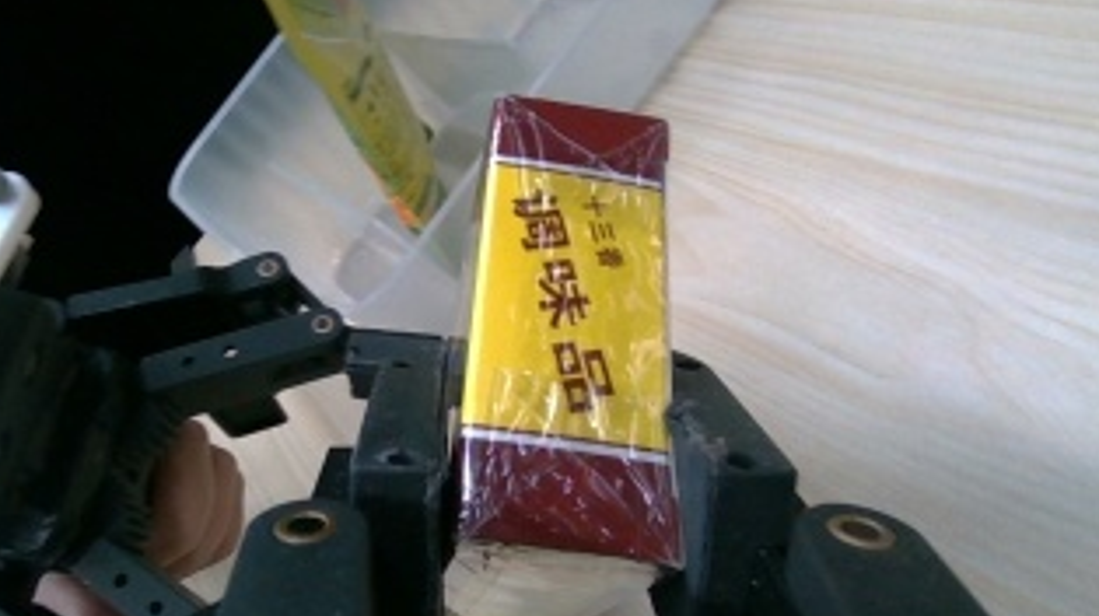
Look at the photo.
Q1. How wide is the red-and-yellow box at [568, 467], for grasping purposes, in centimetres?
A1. 2.3

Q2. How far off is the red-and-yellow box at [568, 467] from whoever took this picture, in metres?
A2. 0.080

